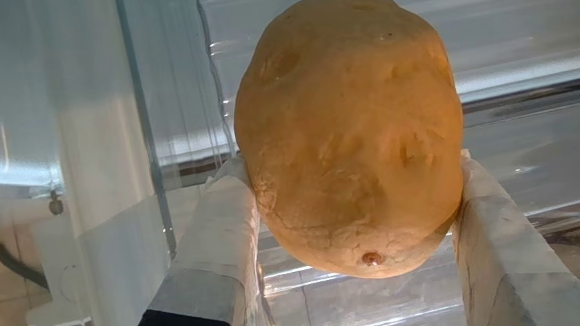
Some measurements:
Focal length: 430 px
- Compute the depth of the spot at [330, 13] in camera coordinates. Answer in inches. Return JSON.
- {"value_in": 4.7}
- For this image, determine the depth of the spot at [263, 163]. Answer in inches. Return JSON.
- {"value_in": 4.6}
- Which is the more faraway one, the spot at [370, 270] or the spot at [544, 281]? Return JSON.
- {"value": "spot at [370, 270]"}
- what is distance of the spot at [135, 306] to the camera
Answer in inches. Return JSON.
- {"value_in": 4.6}
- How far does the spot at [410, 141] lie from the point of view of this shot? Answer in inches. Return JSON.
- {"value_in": 4.2}
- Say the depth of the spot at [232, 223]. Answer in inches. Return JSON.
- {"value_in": 4.2}
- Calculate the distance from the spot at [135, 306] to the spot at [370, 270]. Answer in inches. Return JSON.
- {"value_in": 2.5}
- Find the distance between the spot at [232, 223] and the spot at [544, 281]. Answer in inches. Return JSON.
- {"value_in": 2.8}
